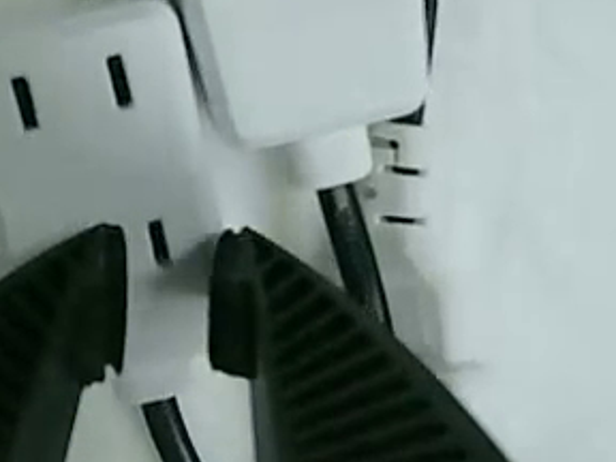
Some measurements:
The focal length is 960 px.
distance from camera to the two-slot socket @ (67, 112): 13 cm
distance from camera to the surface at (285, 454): 9 cm
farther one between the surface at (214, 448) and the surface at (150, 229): The surface at (214, 448)
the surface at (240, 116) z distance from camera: 13 cm
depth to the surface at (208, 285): 14 cm
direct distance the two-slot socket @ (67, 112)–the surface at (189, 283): 3 cm
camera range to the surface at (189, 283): 14 cm
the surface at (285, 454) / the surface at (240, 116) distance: 5 cm
